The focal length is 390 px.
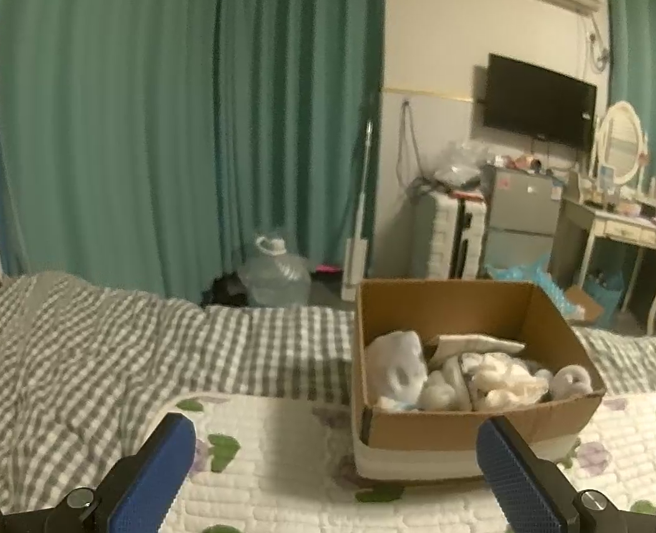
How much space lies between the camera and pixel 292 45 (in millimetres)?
1903

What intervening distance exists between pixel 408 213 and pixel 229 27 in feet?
4.894

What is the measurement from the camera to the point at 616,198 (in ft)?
5.717

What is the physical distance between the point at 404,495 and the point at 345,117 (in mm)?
2054

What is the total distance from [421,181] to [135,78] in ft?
5.044

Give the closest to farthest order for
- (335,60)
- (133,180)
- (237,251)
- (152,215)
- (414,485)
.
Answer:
(414,485)
(133,180)
(152,215)
(335,60)
(237,251)

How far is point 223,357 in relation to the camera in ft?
1.518

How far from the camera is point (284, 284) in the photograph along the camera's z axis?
1.628 meters

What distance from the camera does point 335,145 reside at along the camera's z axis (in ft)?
6.974

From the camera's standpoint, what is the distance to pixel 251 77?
196.8 cm

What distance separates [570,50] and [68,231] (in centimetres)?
260.7

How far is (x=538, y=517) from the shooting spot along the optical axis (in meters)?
0.065

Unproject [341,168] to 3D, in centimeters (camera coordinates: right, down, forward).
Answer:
(7.3, -56.2, 216.7)

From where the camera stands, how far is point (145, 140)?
1.322 metres

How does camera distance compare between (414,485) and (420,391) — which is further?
(420,391)

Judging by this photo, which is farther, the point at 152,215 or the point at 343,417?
the point at 152,215

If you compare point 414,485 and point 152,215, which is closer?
point 414,485

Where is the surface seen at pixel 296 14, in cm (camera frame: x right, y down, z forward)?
(-17.6, -143.9, 184.1)

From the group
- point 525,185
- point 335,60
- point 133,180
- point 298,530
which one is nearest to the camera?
point 298,530

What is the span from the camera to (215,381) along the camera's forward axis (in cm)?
42.5

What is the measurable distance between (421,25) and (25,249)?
2.074 metres

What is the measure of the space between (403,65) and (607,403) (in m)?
1.981

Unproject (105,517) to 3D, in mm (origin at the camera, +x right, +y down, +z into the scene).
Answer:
(-47, 51, 58)
